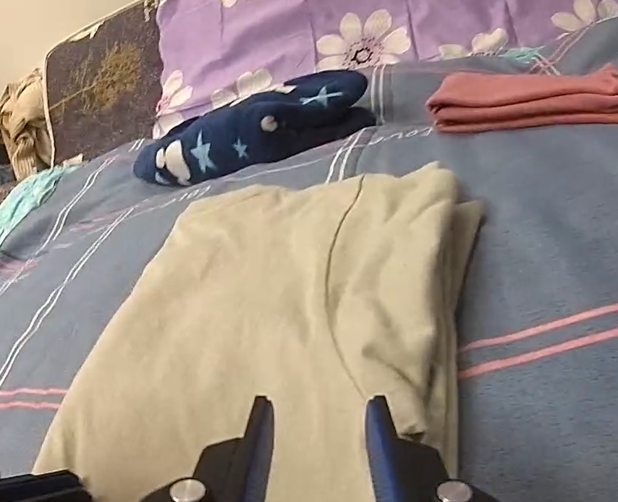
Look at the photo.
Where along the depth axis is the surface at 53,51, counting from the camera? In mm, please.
about 1325 millimeters
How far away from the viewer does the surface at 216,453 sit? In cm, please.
about 9 centimeters
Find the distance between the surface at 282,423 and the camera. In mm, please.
about 190 millimeters
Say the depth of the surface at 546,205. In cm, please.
about 25 centimeters
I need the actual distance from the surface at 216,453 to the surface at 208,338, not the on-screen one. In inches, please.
about 6 inches
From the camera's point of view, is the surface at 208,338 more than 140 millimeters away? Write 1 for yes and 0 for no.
1
